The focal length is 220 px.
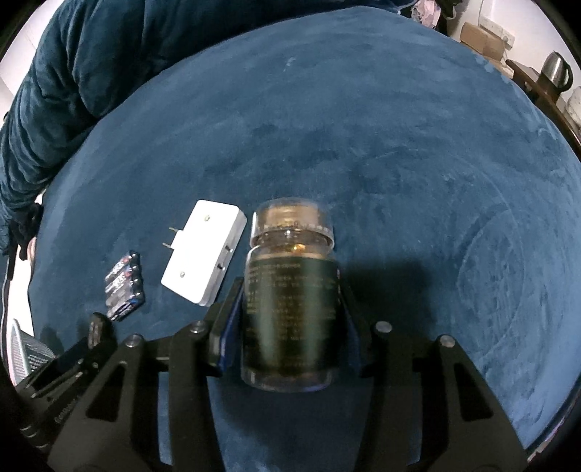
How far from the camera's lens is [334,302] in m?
0.089

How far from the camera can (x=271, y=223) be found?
104mm

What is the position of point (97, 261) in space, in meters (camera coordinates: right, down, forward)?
(-0.204, 0.032, 0.175)

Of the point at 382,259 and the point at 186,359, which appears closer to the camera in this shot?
the point at 186,359

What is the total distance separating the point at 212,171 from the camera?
17.4 centimetres

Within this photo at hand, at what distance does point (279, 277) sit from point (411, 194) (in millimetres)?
101

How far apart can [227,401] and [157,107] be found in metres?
0.382

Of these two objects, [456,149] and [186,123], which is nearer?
[456,149]

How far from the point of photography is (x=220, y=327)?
7.5cm

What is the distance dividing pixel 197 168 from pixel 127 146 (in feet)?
0.581

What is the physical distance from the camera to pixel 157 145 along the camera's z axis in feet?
0.718

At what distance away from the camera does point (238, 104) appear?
208 mm

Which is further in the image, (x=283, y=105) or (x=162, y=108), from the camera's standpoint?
(x=162, y=108)

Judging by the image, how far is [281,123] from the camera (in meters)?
0.178

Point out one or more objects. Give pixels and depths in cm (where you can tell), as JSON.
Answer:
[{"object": "adapter", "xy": [203, 250], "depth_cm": 13.0}, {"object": "amber jar", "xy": [288, 326], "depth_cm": 7.7}, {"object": "kettle", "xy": [557, 73]}, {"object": "batteries", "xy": [125, 286], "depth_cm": 14.4}, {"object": "cardboard box", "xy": [479, 36]}]

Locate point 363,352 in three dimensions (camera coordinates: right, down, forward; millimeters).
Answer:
(26, 41, 65)

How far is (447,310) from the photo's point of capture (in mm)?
96

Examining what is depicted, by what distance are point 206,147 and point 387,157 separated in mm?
158
